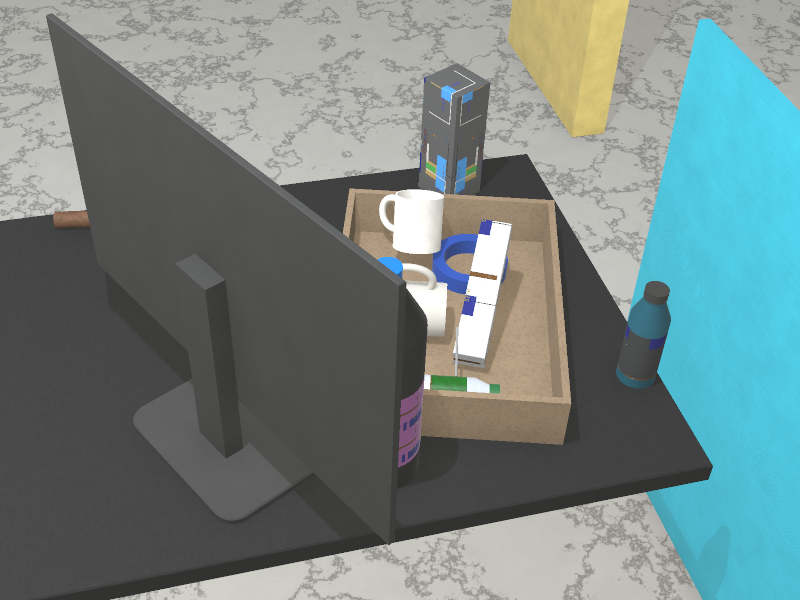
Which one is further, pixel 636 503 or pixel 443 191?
pixel 636 503

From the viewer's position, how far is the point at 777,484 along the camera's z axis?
1.69 metres

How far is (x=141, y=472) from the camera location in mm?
1273

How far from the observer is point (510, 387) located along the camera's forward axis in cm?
138.9

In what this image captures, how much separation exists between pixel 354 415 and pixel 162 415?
0.39 metres

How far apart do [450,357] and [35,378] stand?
0.54 metres

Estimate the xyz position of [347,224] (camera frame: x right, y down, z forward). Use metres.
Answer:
(-0.074, -0.106, 1.513)

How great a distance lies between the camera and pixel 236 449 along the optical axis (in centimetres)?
128.4

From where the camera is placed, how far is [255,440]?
4.271ft

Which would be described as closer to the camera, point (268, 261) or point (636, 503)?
point (268, 261)

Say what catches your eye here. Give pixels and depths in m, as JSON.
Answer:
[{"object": "bottle", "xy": [645, 337], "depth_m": 1.338}, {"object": "monitor", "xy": [243, 304], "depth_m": 1.107}]

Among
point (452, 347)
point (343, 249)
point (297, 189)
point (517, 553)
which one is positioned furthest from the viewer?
point (517, 553)

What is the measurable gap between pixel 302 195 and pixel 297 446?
0.61 m

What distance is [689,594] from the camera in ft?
6.62

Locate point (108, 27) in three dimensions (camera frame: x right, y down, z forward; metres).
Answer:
(-0.960, -0.897, 3.537)

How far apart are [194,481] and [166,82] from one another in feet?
7.46

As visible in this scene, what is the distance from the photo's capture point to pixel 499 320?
1.48 metres

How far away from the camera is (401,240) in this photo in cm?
151.5
